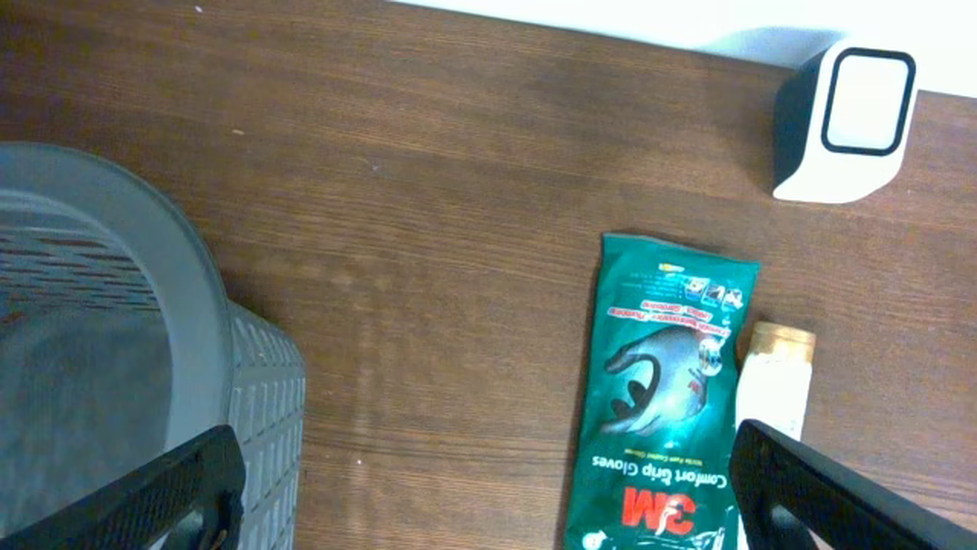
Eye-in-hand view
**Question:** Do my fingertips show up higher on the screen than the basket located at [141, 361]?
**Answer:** No

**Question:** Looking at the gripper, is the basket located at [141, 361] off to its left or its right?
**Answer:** Left

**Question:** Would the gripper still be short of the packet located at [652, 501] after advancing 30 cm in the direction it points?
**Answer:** No

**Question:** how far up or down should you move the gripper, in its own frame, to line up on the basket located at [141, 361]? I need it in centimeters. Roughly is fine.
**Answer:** 16 cm down

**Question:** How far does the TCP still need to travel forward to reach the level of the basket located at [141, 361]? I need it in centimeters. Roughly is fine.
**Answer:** Roughly 25 cm

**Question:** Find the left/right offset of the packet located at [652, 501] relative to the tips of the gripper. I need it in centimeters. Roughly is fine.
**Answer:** 13 cm right

